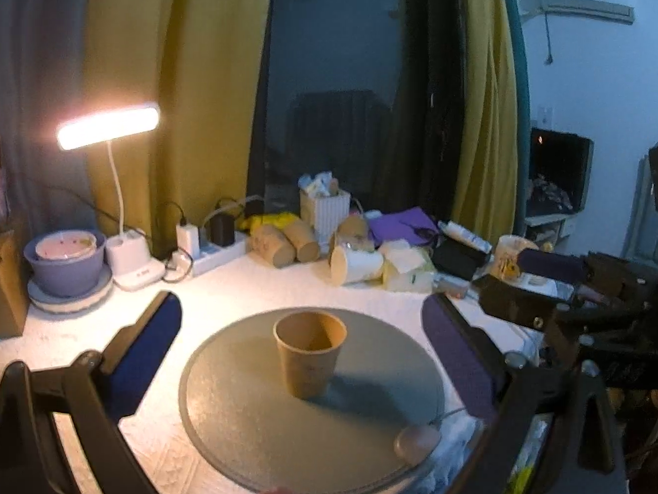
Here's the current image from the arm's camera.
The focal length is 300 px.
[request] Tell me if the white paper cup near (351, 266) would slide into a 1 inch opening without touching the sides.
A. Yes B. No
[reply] B.
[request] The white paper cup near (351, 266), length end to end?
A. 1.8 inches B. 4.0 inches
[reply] B.
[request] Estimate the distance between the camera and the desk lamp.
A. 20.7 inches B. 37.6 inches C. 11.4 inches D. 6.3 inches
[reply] A.
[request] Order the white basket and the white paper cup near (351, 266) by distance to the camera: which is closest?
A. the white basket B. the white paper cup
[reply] B.
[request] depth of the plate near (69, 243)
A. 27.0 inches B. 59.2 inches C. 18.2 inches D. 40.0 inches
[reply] C.
